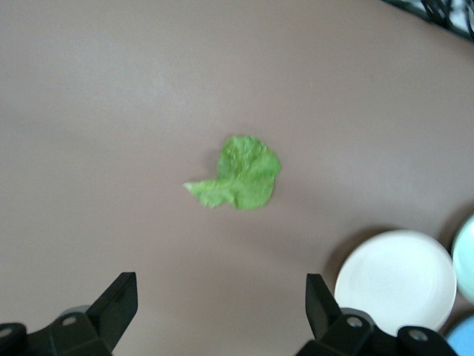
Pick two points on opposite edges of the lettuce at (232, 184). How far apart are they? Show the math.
Real size ≈ 14.4 cm
Edges: (211, 207), (269, 148)
Size in the image = sqrt((269 - 211)^2 + (207 - 148)^2) = 83 px
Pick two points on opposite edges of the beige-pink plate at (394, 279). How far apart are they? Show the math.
Real size ≈ 21.5 cm
Edges: (352, 252), (451, 309)
Size in the image = sqrt((451 - 352)^2 + (309 - 252)^2) = 114 px
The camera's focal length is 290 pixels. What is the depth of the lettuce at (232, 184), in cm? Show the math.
Depth = focal length * real size / size in the image = 290 * 14.4 / 83 = 50.3 cm
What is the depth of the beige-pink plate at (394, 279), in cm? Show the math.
Depth = focal length * real size / size in the image = 290 * 21.5 / 114 = 54.7 cm
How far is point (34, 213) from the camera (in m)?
0.51
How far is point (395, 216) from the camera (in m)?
0.52
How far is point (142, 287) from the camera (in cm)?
53.2
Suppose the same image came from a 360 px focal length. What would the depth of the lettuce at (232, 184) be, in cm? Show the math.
Depth = focal length * real size / size in the image = 360 * 14.4 / 83 = 62.5 cm
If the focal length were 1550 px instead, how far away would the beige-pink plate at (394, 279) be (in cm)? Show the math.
Depth = focal length * real size / size in the image = 1550 * 21.5 / 114 = 292.3 cm
